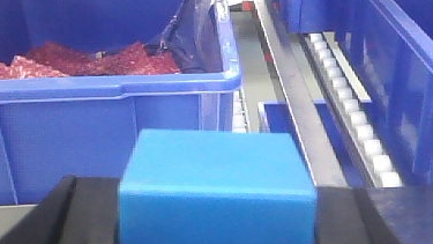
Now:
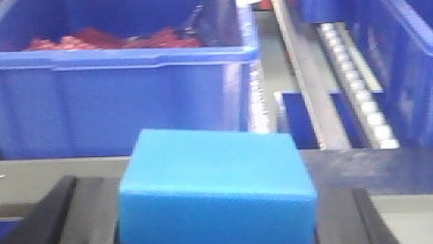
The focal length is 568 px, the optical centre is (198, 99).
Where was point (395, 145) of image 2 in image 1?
[398, 180]
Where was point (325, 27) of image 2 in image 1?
[313, 37]
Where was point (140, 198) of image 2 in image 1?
moved
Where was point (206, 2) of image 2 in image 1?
[182, 13]
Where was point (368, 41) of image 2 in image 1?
[362, 54]
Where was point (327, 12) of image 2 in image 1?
[315, 21]
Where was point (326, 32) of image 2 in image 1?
[314, 43]
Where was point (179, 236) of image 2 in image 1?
moved
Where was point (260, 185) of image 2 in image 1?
moved
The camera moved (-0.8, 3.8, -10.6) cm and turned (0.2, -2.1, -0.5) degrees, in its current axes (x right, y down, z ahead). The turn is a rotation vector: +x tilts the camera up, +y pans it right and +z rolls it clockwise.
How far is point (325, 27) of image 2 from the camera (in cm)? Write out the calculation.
Same point in image 1: (313, 37)
Lens distortion: small
Without the rotation = (313, 37) rotated by (-0.2, 2.1, 0.5) degrees = (335, 40)
Disparity in y = 40 - 27 = 13 px
Pixels from centre = 40 - 99 = -59 px
Depth = (focal length * move down - pixels from centre * move ahead) / disparity = (568 * 3.8 - (-59) * (-10.6)) / 13 = (2158.4 - 625.4) / 13 = 1533 / 13 = 117.9 cm
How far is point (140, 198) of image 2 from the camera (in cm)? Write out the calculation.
Same point in image 1: it moved, so can't triangulate
Depth: about 9.6 cm
